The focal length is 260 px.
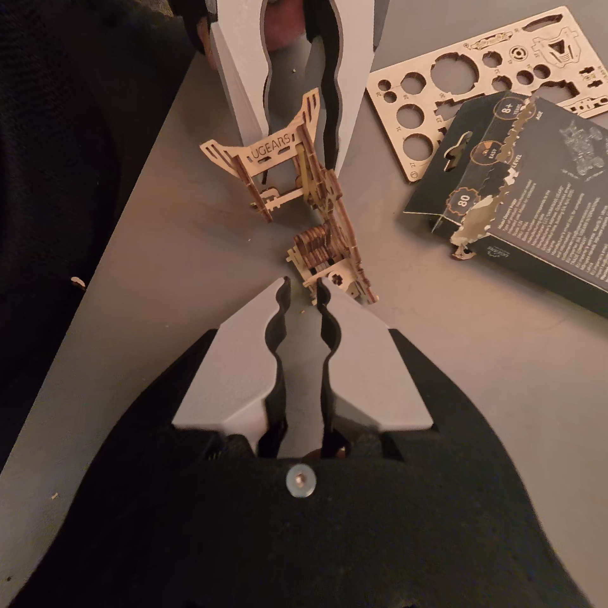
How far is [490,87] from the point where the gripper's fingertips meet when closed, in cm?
19.8

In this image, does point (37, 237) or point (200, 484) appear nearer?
point (200, 484)

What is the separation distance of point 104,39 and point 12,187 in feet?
0.565

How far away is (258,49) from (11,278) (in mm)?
169

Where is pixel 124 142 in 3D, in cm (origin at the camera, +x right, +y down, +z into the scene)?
(-13.1, -11.8, 18.7)

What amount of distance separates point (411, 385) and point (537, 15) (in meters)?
0.303

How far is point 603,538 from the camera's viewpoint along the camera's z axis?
0.490 feet

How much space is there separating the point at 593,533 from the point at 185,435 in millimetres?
240

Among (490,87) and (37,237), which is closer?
(37,237)

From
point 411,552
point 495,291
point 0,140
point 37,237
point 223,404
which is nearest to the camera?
point 411,552

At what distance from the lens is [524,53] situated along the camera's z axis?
18.8 cm

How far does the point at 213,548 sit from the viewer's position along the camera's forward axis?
0.135 feet

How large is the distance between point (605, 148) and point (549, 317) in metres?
0.104

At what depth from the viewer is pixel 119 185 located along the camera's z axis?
0.184m

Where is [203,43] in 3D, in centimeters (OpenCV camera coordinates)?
(-5.2, -13.5, 13.2)

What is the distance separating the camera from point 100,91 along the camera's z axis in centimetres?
19.2

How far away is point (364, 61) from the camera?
0.439 ft

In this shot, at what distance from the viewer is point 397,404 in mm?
68

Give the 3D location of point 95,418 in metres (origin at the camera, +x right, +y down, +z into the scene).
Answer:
(-0.133, 0.073, 0.163)

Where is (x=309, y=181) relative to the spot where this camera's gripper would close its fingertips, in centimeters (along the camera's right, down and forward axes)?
(0.2, -5.1, -1.5)

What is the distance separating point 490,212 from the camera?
0.489ft

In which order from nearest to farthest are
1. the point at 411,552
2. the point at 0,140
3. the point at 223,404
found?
1. the point at 411,552
2. the point at 223,404
3. the point at 0,140

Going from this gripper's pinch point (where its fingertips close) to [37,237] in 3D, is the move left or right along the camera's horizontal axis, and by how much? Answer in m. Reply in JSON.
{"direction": "left", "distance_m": 0.147}

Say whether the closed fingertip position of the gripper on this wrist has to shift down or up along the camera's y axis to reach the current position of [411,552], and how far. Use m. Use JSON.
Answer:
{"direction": "down", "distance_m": 0.055}

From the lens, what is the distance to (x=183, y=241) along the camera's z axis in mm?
178

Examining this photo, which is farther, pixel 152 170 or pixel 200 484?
pixel 152 170

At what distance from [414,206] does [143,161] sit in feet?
0.643
